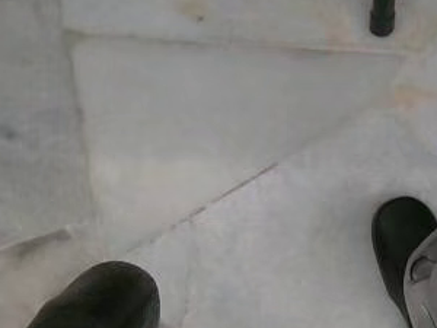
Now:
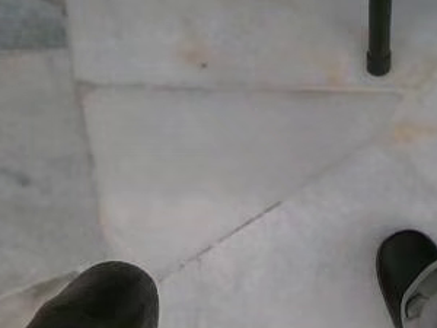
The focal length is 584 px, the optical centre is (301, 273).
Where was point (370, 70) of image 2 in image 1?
[373, 30]
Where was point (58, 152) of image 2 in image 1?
[46, 104]
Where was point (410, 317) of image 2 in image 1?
[415, 279]
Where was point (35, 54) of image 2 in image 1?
out of view
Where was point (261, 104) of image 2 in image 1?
[259, 61]
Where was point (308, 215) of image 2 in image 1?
[304, 178]
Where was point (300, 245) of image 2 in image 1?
[295, 209]
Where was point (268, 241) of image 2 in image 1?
[263, 203]
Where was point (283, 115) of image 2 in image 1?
[281, 74]
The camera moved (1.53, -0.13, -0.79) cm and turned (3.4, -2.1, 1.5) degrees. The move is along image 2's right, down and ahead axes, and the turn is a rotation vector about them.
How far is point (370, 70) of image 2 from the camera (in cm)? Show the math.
Match in image 1: (373, 30)
Lens distortion: small
Corrected for the turn = (373, 30) rotated by (-3.4, 2.1, -1.5) degrees = (387, 67)
Parallax in x = 387 - 370 = 17 px
Pixels from centre = 387 - 301 = 86 px
Depth = (focal length * move right - pixels from centre * move ahead) / parallax = (584 * 1.53 - 86 * (-0.79)) / 17 = (893.52 - (-67.94)) / 17 = 961.46 / 17 = 56.6 cm
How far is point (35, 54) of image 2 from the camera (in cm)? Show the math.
Match in image 1: out of view, so can't triangulate
Depth ≈ 60.0 cm
